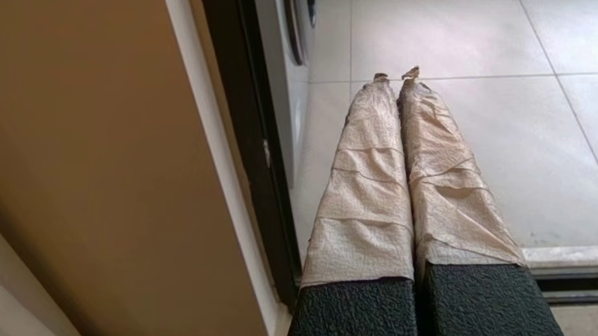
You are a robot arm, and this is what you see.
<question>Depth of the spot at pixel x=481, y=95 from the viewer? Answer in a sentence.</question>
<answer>That's 150.1 cm.</answer>
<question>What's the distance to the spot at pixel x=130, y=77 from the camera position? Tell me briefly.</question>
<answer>51.0 cm, roughly.</answer>
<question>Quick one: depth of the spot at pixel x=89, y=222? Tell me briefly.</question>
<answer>Estimated at 68.4 cm.</answer>
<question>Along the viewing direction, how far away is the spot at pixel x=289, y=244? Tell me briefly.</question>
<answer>Depth: 86.4 cm.</answer>
